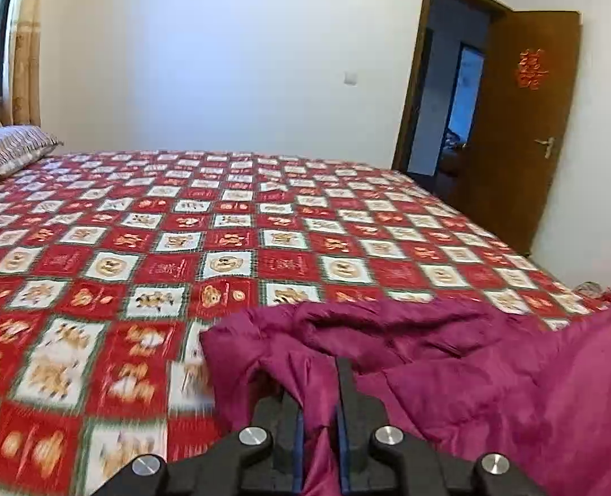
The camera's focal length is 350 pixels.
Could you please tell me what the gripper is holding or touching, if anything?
Magenta puffy fabric
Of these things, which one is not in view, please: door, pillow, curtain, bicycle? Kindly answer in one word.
Bicycle
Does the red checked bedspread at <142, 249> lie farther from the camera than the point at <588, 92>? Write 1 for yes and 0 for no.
0
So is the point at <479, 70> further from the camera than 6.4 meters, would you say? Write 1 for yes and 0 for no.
0
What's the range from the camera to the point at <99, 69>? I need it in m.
1.75
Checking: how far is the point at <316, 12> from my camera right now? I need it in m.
1.94
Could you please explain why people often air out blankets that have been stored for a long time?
Airing them out helps remove musty smells and any trapped moisture.
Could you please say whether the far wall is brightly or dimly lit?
Fairly brightly lit
